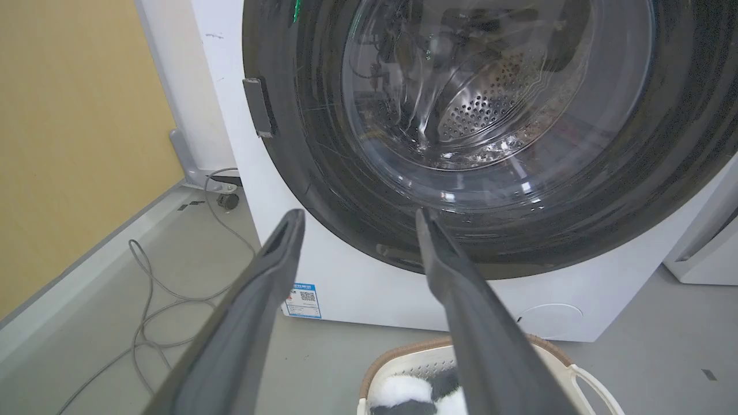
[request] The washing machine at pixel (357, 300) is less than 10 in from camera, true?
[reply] Nope.
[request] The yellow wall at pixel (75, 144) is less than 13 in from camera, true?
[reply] Nope.
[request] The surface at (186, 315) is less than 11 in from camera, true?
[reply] Nope.
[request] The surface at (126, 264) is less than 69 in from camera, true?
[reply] Yep.
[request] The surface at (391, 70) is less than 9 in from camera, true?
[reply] Nope.
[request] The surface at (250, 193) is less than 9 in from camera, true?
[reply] Nope.
